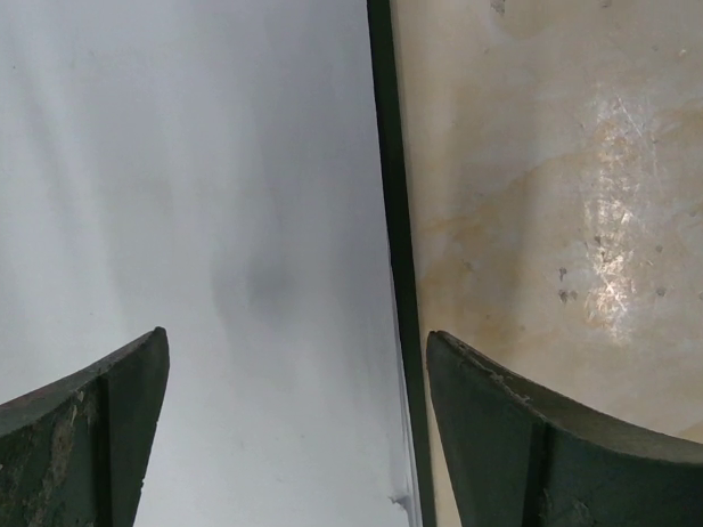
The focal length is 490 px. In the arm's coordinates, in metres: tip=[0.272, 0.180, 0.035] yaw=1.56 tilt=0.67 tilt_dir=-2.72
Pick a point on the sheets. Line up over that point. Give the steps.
Sheets: pixel (168, 189)
Going straight down, the gripper lands at: (318, 314)
Gap right in the image ≈ -0.054 m
Gap up in the image ≈ 0.041 m
Image right, in the arm's axes = (cos(yaw), sin(yaw)) = (cos(1.56), sin(1.56)) = (0.011, 1.000)
Image up, in the arm's axes = (-sin(yaw), cos(yaw)) = (-1.000, 0.011)
Move = gap right × image right + gap up × image up = -0.054 × (0.011, 1.000) + 0.041 × (-1.000, 0.011) = (-0.042, -0.054) m
New position = tip + move = (0.272, 0.180) + (-0.042, -0.054) = (0.230, 0.126) m
Distance to move = √((-0.042)² + (-0.054)²) = 0.068 m
Lined up already (within 0.02 m)? 0.068 ≥ 0.02, so no
